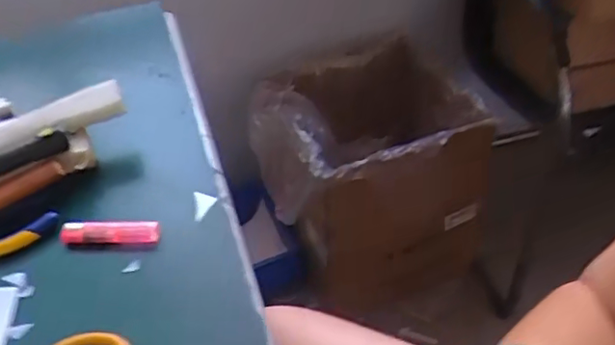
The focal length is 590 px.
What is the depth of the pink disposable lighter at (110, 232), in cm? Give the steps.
Edges: (60, 232), (160, 232)
Actual size ≈ 8.4 cm
Size in the image = 160 - 60 = 100 px
Depth = focal length · actual size / size in the image = 590 · 8.4 / 100 = 49.6 cm
